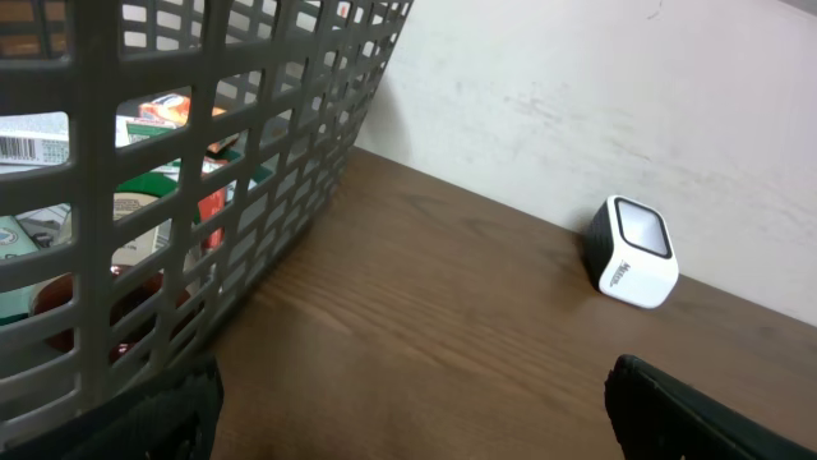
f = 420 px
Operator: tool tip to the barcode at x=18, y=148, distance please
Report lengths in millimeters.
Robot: Roughly 334 mm.
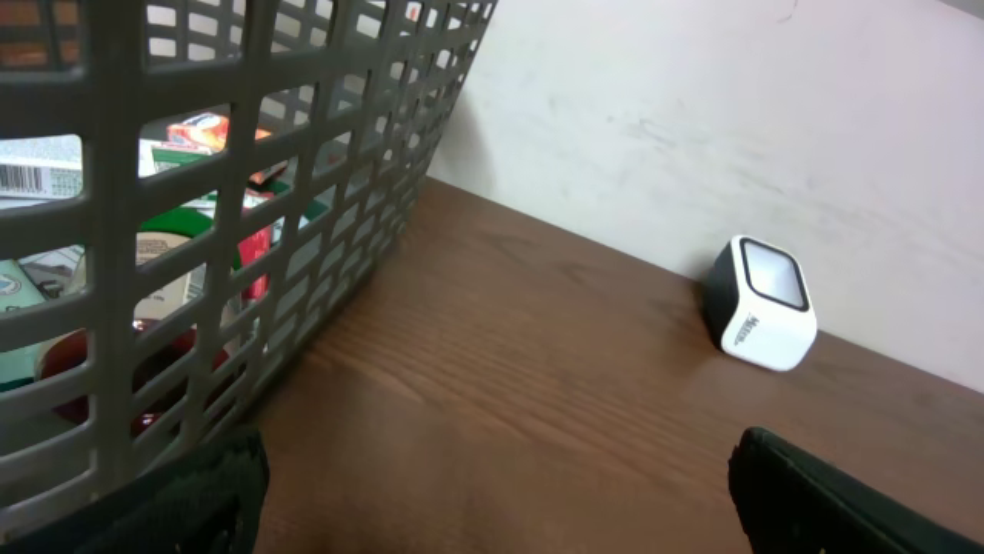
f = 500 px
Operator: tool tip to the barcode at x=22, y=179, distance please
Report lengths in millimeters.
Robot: Roughly 334 mm.
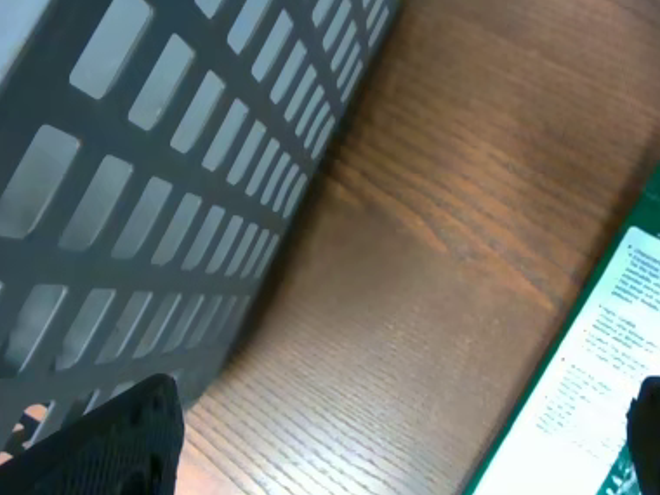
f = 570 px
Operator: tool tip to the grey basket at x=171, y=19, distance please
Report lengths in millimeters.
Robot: Roughly 122 mm.
